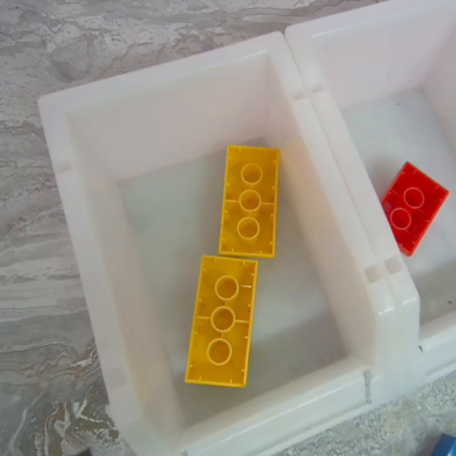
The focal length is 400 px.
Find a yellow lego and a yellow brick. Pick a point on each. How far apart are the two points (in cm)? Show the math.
Yellow lego: pixel (227, 282), depth ≈ 22.7 cm
Yellow brick: pixel (251, 164), depth ≈ 24.2 cm
Difference across the image ≈ 6.5 cm
Depth difference = 24.2 − 22.7 = 1.5 cm
Straight-line distance = √(difference across the image² + depth difference²) = √(6.5² + 1.5²) = 6.7 cm
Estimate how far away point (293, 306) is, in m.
0.247
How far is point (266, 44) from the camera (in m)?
0.201
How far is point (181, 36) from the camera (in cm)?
29.2
